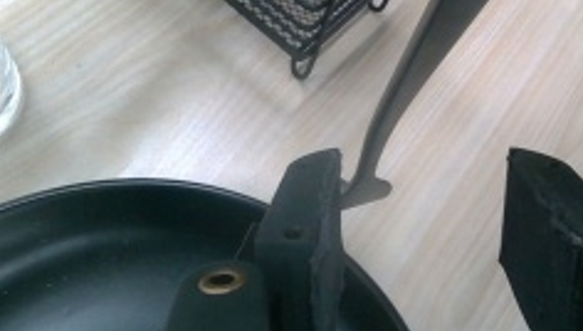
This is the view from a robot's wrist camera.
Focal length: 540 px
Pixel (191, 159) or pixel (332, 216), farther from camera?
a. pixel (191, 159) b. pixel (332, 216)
a
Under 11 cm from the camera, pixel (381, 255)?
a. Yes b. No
b
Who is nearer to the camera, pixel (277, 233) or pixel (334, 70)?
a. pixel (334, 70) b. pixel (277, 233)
b
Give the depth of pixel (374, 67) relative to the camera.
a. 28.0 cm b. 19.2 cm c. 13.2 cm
a
